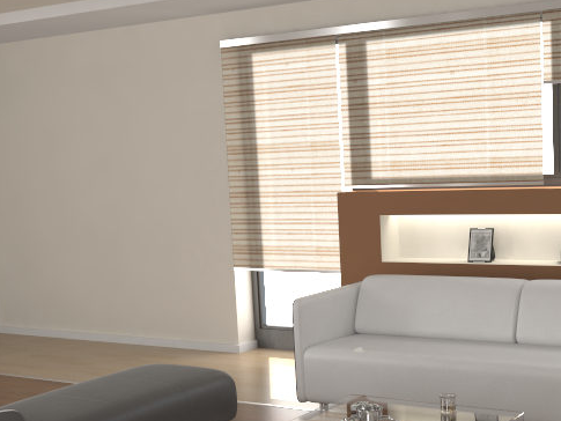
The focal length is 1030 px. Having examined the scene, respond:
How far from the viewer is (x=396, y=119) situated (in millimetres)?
6798

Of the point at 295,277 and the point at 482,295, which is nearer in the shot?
the point at 482,295

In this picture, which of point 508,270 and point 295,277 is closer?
point 508,270

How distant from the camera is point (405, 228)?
7009mm

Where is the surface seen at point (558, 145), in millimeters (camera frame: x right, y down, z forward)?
(1744, -410, 6410)

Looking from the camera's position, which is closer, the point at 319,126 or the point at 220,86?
the point at 319,126

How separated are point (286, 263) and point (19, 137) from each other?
2.91m

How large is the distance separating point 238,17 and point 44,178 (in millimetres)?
2404

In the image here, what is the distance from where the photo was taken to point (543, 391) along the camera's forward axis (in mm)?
4989

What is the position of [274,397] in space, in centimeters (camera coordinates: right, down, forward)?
(-4, 115, 626)

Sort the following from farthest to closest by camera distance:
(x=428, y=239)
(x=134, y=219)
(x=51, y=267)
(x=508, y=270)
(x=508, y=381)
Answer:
(x=51, y=267) > (x=134, y=219) > (x=428, y=239) > (x=508, y=270) > (x=508, y=381)

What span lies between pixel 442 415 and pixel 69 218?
16.1 feet

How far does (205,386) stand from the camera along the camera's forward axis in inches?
211

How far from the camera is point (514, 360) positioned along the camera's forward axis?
5.16m

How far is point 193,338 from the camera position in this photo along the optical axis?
799 cm

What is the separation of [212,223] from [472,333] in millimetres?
2627

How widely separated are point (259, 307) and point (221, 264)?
1.48ft

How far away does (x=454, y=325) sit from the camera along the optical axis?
588 cm

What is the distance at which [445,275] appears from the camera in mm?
6580

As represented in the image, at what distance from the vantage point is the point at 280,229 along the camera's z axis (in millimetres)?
7405

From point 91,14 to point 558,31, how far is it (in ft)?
10.6

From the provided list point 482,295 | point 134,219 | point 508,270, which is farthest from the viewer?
point 134,219

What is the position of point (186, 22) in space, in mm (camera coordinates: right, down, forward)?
(-690, -1389, 7773)
